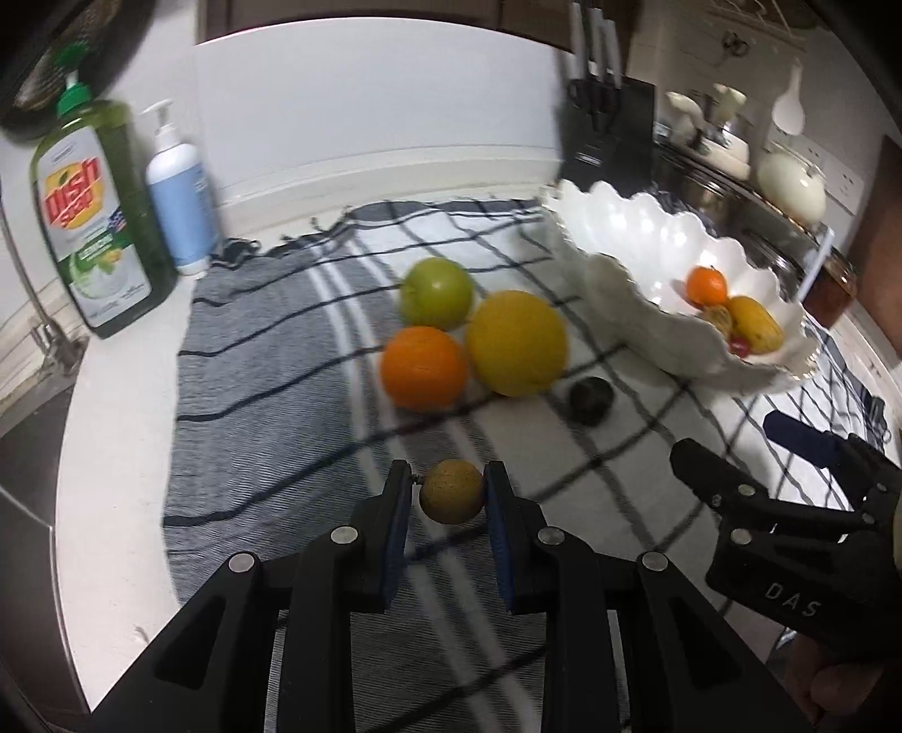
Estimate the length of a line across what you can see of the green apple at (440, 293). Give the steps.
Real size ≈ 4.7 cm
Edge pixels: (400, 287), (474, 299)
Size in the image = √((474 - 400)² + (299 - 287)²) = 75 px
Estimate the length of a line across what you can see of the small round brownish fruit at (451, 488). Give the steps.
Real size ≈ 2.2 cm
Edge pixels: (451, 459), (451, 525)
Size in the image = 525 - 459 = 66 px
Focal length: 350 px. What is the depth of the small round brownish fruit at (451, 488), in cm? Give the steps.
Depth = focal length · real size / size in the image = 350 · 2.2 / 66 = 11.7 cm
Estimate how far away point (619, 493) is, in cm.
15.8
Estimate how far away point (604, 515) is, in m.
0.15
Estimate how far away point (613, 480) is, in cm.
16.4
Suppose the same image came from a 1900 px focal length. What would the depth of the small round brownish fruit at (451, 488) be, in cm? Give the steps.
Depth = focal length · real size / size in the image = 1900 · 2.2 / 66 = 63.3 cm
